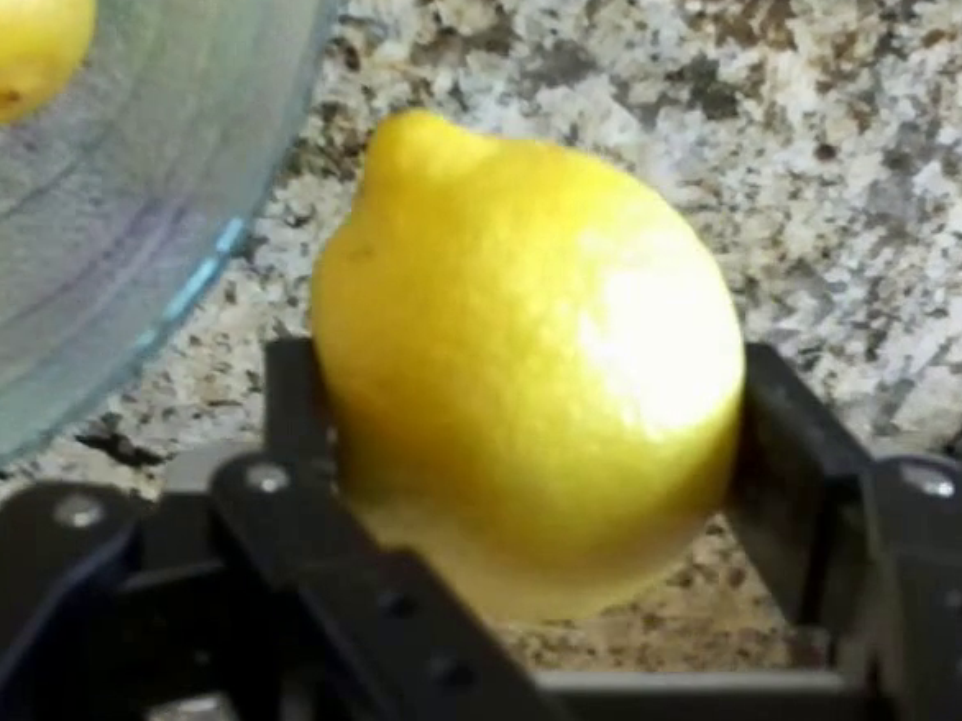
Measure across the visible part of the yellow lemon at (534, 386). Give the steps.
Real size ≈ 5.6 cm
Opposite edges: (311, 329), (735, 438)
Apparent size = sqrt((735 - 311)^2 + (438 - 329)^2) = 438 px
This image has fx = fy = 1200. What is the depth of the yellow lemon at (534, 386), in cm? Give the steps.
Depth = focal length * real size / apparent size = 1200 * 5.6 / 438 = 15.3 cm
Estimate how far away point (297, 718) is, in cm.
10.5
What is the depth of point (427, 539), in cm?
15.5
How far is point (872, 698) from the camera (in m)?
0.10
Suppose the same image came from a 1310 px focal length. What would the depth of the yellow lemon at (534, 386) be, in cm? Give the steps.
Depth = focal length * real size / apparent size = 1310 * 5.6 / 438 = 16.7 cm
